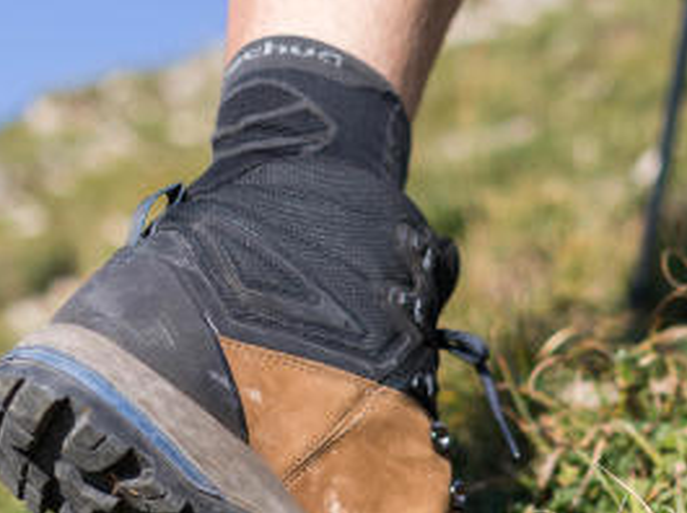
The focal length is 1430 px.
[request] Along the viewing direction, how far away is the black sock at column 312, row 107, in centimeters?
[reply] 63.4 cm.
